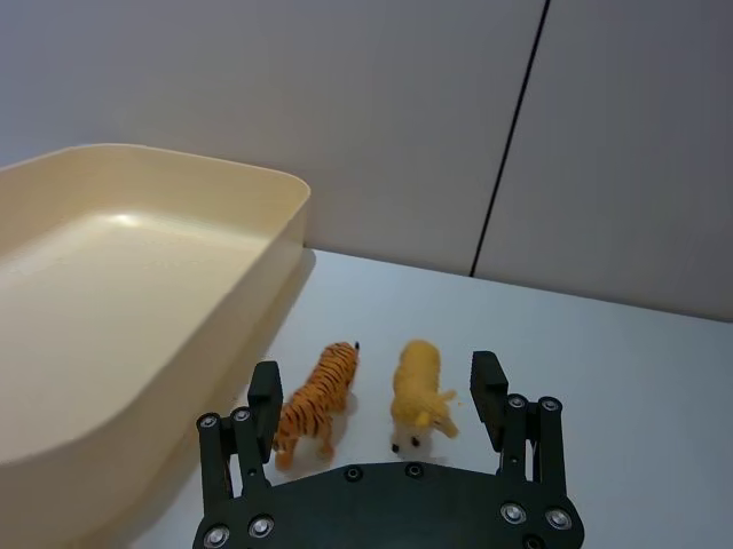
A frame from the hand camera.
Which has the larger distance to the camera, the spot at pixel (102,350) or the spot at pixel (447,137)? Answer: The spot at pixel (447,137).
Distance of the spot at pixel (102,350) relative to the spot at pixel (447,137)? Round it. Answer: 33 cm.
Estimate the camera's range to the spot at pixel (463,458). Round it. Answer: 29 cm.
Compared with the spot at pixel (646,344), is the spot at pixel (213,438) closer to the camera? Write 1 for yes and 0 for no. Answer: 1
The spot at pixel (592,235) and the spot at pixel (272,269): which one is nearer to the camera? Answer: The spot at pixel (272,269).
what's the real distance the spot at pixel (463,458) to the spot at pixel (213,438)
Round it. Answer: 19 cm.
